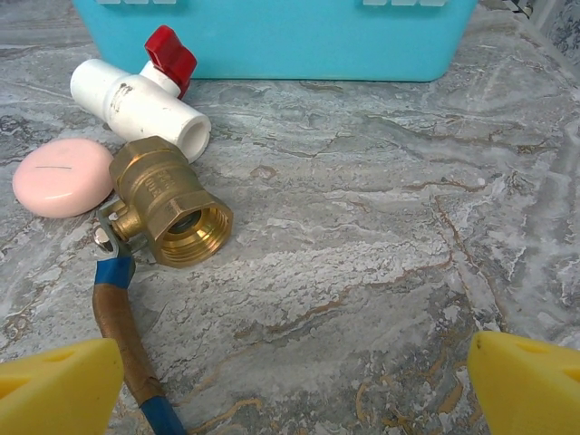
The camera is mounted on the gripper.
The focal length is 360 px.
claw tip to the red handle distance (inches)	7
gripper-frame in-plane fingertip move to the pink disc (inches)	left by 5 and up by 1
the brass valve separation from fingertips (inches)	3
